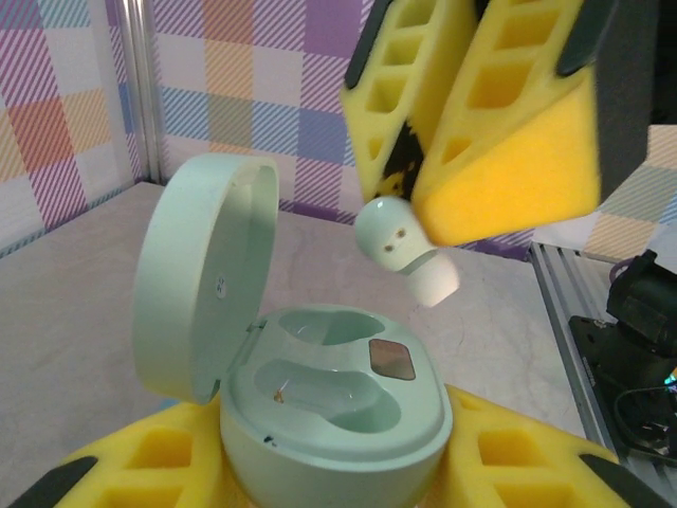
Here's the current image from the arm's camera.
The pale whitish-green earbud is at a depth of 8.2 cm.
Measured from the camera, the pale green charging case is 6.9 cm away.
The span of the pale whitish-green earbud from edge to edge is 1.1 cm.
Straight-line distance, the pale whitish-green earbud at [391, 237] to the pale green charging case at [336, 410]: 3.4 cm.
